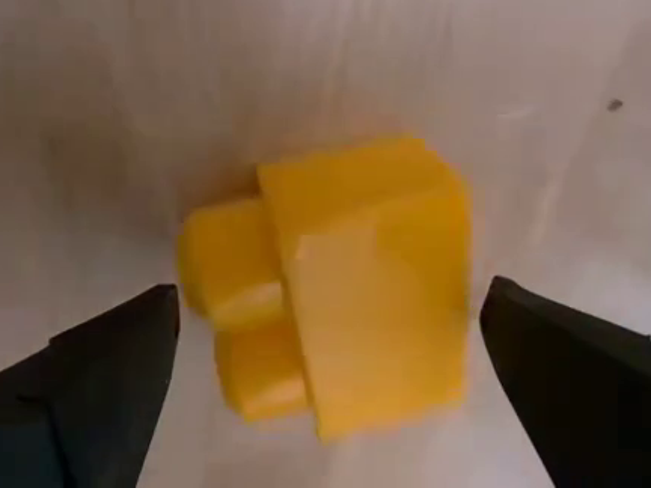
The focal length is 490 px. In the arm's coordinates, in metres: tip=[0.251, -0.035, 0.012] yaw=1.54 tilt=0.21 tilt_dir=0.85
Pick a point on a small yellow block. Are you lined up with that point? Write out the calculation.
Small yellow block: at (258, 354)
Going straight down, the gripper lands at: (328, 301)
Gap right in the image ≈ -0.017 m
Gap up in the image ≈ -0.016 m
Image right, in the arm's axes = (cos(yaw), sin(yaw)) = (cos(1.54), sin(1.54)) = (0.031, 1.000)
Image up, in the arm's axes = (-sin(yaw), cos(yaw)) = (-1.000, 0.031)
Move = gap right * image right + gap up * image up = -0.017 * (0.031, 1.000) + (-0.016) * (-1.000, 0.031) = (0.015, -0.017) m
Target = tip + move = (0.251, -0.035) + (0.015, -0.017) = (0.266, -0.052) m
Distance to move = sqrt(0.015^2 + (-0.017)^2) = 0.023 m
Lined up (within 0.02 m)? 0.023 >= 0.02, so no
